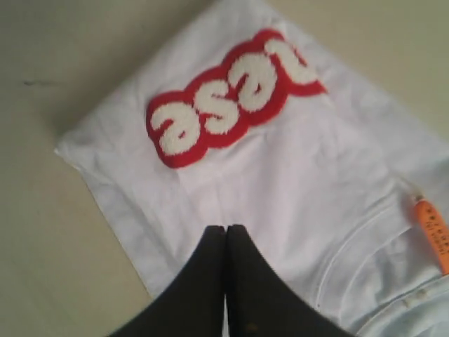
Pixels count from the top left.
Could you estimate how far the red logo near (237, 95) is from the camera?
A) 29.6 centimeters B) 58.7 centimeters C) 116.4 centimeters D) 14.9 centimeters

A) 29.6 centimeters

